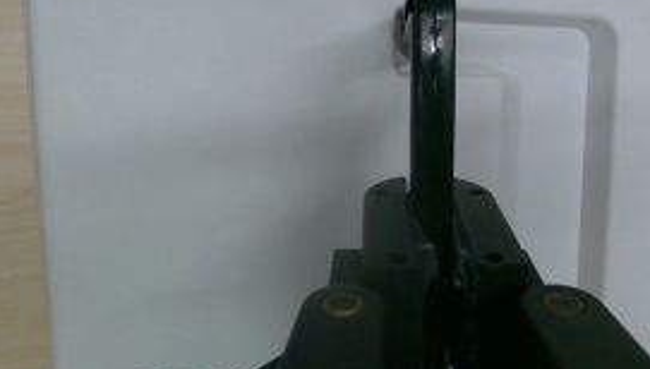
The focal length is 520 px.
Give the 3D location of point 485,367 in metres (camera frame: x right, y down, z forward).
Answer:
(0.025, 0.029, 0.079)

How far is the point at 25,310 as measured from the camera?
0.906 feet

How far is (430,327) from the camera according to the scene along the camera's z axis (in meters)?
0.088

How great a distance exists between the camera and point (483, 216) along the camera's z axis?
0.091 meters

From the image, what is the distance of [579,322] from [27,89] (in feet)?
0.895

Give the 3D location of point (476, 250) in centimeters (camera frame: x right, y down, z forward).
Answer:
(2.4, 1.0, 8.0)

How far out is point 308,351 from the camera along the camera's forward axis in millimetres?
64

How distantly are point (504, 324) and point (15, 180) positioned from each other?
263 millimetres

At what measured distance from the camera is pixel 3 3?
260mm

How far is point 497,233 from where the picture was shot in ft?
0.279

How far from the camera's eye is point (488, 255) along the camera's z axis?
79mm

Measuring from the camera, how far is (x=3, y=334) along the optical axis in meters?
0.276

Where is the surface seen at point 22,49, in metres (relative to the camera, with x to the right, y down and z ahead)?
(-0.143, -0.065, 0.263)

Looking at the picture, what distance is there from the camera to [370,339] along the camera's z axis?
0.066 m
